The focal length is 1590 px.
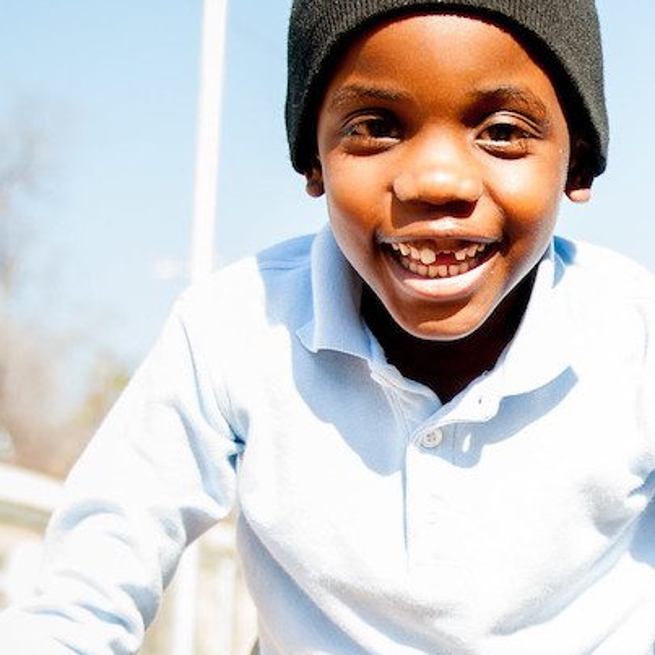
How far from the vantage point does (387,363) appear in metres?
1.64

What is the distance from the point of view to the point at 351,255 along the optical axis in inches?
61.8

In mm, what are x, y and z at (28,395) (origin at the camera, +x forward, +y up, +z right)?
(28214, -1213, -5181)

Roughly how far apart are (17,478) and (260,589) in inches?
497

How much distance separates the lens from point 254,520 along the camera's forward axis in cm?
161

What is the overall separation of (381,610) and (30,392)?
27195 millimetres

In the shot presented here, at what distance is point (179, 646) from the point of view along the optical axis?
1071 cm

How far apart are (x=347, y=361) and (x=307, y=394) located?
57mm

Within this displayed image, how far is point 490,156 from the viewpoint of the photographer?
152 centimetres

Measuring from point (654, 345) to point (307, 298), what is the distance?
0.37 meters

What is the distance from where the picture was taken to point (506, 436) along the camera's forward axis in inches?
62.6

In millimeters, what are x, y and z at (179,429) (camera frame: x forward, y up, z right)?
(1635, -105, -150)

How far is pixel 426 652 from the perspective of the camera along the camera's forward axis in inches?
59.8

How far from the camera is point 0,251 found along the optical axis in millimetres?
28580

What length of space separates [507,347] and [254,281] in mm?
309

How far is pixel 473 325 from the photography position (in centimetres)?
155

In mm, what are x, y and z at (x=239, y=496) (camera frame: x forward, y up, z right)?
(1641, -174, -90)

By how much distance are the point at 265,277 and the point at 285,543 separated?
1.09 feet
